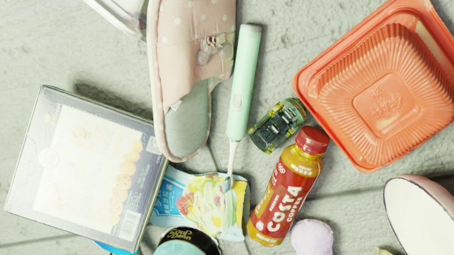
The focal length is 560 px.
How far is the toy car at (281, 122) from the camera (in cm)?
70.7
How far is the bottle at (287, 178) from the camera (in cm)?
73.4
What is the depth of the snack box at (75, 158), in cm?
74.9
